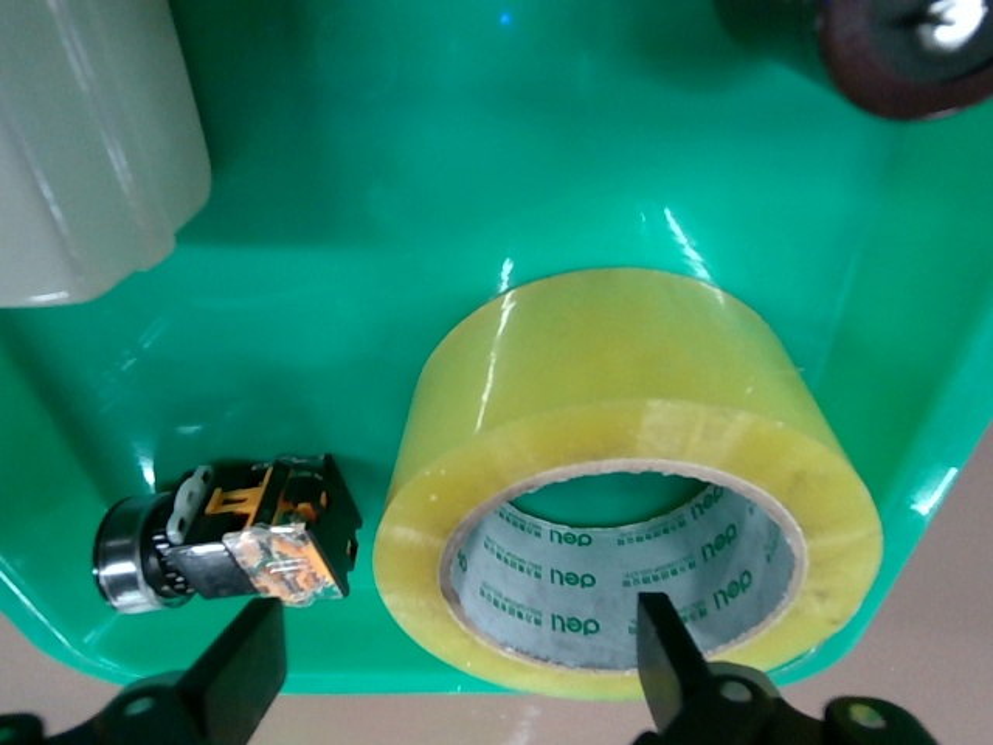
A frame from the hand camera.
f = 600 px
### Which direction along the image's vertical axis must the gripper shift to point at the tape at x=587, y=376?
Per the wrist feed, pointing the jaws at the tape at x=587, y=376 needs a move up.

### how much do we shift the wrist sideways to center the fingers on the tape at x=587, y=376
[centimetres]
For the fingers to line up with the tape at x=587, y=376, the hand should shift 3 centimeters right.

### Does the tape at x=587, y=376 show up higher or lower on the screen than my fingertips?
In the shot, the tape at x=587, y=376 appears higher than the fingertips.

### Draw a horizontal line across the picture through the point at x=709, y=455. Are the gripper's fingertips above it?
No.

